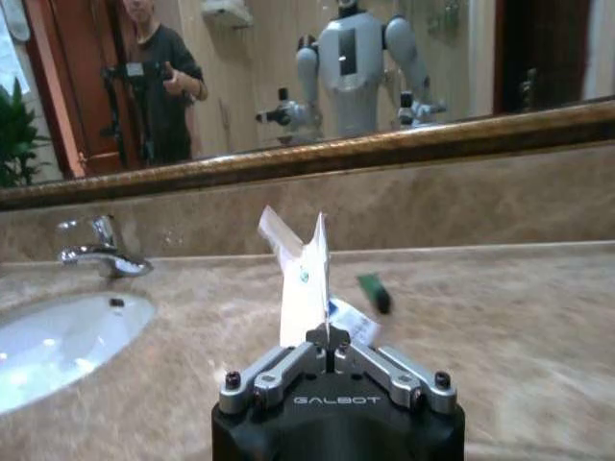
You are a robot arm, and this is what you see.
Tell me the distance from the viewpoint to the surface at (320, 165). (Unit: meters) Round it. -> 0.64
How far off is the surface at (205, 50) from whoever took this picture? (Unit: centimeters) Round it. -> 230
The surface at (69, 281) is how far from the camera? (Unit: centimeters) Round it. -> 76
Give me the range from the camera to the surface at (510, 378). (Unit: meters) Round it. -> 0.33
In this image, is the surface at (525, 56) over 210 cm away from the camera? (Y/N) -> N
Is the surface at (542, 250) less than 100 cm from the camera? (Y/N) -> Y
